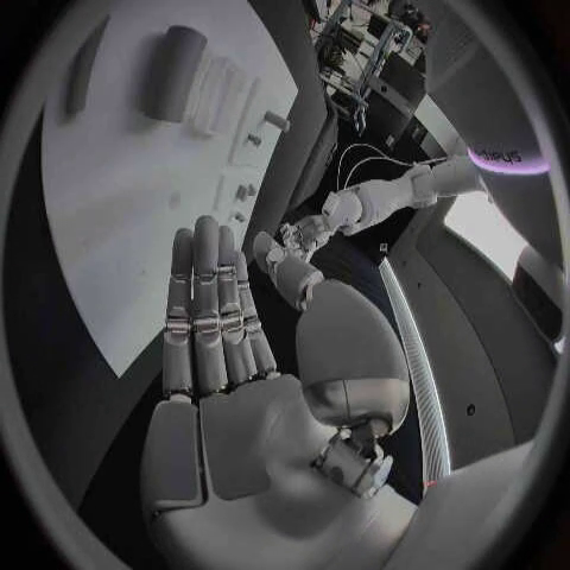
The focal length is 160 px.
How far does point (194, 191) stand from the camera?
0.18m

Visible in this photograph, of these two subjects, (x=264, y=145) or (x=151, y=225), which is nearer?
(x=151, y=225)

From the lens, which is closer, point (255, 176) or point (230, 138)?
point (230, 138)

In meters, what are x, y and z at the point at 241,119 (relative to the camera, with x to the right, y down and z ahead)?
(-0.056, -0.187, 0.176)

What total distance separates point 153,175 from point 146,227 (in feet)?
0.16

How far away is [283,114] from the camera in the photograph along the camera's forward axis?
0.855 ft

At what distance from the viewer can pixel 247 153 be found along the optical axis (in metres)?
0.24

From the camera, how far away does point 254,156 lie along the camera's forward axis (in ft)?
0.87

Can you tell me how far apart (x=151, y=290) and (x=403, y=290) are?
2667mm

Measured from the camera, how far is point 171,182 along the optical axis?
139 mm

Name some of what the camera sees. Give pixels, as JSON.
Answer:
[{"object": "board", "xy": [132, 178]}]

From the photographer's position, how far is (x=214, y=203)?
236mm

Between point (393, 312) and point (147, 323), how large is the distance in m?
2.57

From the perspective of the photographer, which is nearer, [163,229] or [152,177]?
[152,177]

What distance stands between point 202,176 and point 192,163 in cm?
2.7

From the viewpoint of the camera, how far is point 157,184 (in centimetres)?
12.3

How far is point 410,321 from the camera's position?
5.355ft

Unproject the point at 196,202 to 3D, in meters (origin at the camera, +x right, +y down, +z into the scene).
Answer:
(-0.120, -0.093, 0.196)
